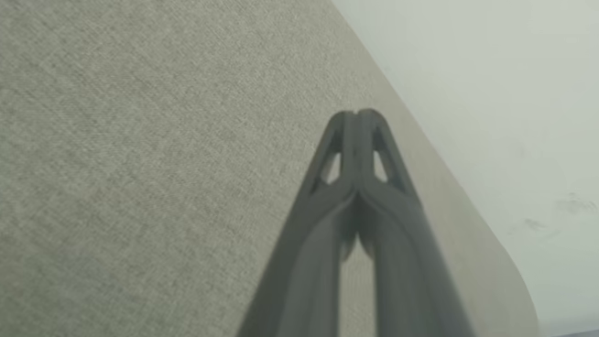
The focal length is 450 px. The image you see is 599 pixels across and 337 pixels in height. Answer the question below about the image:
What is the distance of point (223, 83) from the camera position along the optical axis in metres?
0.252

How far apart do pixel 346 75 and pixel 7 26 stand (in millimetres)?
258

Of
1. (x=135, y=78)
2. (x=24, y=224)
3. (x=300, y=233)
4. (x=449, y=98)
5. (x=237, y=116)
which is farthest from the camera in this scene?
(x=449, y=98)

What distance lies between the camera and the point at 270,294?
0.068 metres

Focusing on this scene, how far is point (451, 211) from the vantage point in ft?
1.588

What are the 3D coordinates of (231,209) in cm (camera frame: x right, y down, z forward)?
(-3.3, 1.8, 23.3)

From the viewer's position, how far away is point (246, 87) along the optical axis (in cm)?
26.8

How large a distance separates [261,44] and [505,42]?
0.465 m

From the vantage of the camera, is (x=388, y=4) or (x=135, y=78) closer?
(x=135, y=78)

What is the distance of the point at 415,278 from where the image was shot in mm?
67

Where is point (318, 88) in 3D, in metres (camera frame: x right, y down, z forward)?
(0.013, -0.060, 0.333)

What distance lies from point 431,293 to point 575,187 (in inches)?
34.93

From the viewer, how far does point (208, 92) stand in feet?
0.795

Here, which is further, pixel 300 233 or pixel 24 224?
pixel 24 224

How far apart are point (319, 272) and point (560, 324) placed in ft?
4.361

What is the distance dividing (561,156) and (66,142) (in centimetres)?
79.3

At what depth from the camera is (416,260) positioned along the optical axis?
0.069m

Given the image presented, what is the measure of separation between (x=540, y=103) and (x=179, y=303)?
664 mm

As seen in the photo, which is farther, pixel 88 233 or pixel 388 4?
pixel 388 4

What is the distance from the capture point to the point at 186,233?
21.0 cm

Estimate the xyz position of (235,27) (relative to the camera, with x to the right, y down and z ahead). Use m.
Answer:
(-0.040, -0.088, 0.277)

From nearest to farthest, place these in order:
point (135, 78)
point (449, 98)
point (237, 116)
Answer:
point (135, 78) < point (237, 116) < point (449, 98)

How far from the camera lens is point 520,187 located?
0.823m
